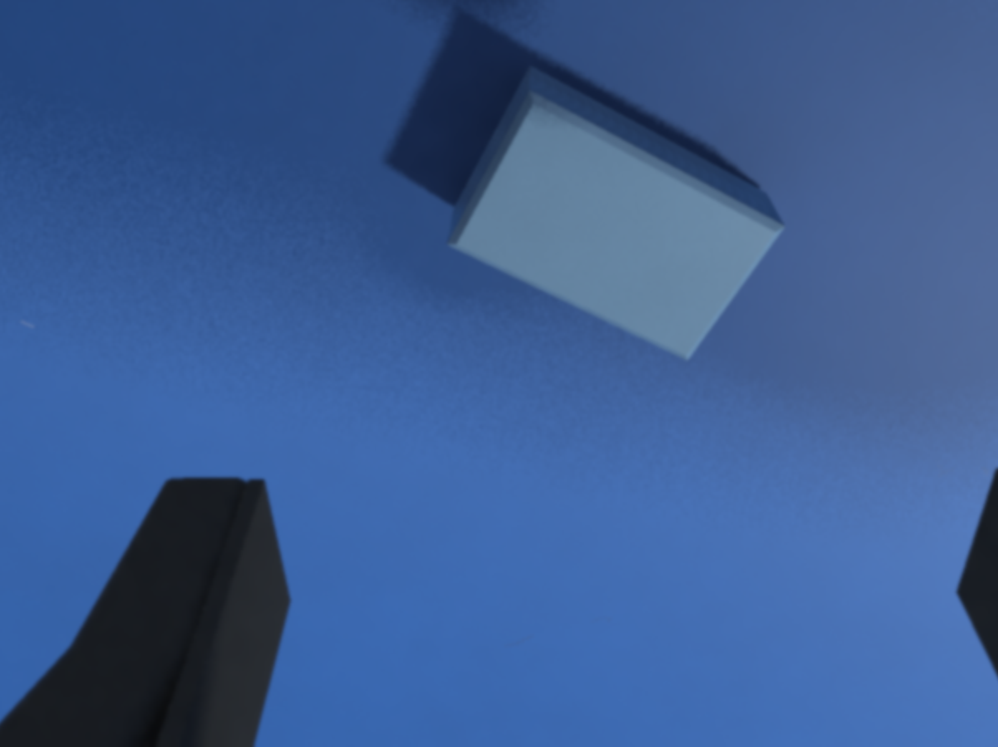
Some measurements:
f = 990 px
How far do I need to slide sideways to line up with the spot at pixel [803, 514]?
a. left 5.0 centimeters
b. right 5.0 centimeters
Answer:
b
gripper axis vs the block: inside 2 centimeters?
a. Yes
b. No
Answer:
a
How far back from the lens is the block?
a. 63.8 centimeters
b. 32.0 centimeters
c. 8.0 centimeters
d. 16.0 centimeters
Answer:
d
